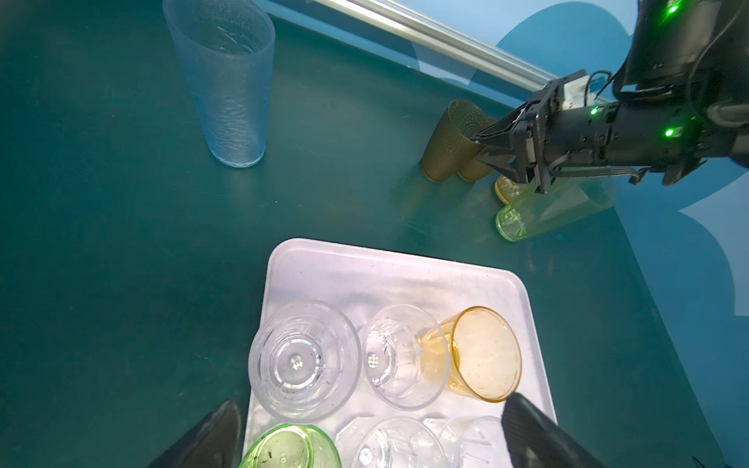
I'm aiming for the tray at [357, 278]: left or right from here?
From what I can see, left.
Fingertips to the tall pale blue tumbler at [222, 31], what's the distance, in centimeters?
Around 31.2cm, I'd say.
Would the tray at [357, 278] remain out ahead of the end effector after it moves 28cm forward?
No
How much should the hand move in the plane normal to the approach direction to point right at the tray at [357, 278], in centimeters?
The gripper should go 1.2cm left and 8.0cm down.
